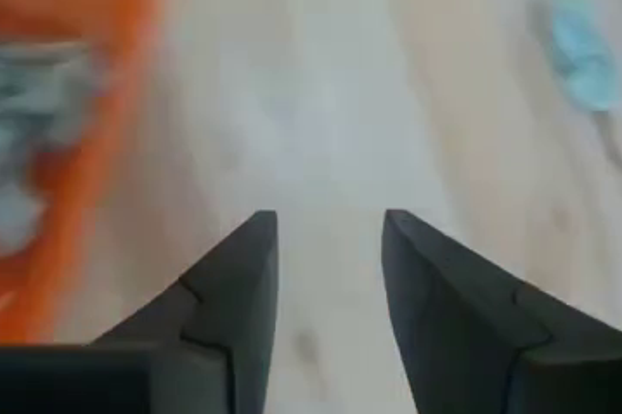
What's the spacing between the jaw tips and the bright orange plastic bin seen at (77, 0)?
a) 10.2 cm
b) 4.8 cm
a) 10.2 cm
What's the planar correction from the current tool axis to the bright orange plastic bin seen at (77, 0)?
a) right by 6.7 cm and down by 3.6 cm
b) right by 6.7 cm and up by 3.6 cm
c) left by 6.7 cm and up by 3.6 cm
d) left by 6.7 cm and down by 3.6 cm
c) left by 6.7 cm and up by 3.6 cm
